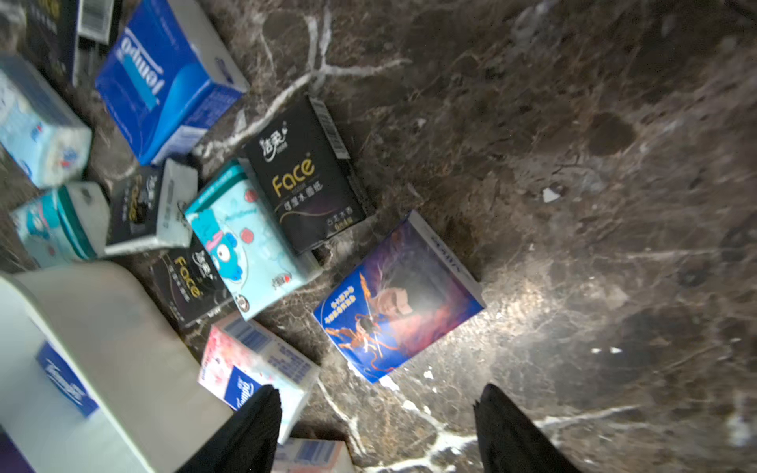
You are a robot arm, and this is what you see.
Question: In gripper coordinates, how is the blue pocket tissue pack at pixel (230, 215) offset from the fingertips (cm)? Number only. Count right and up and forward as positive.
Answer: (-8.2, 3.3, 7.6)

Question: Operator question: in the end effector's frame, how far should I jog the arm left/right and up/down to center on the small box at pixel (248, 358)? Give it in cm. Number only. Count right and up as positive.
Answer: (-8.2, -5.1)

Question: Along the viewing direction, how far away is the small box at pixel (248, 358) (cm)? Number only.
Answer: 17.0

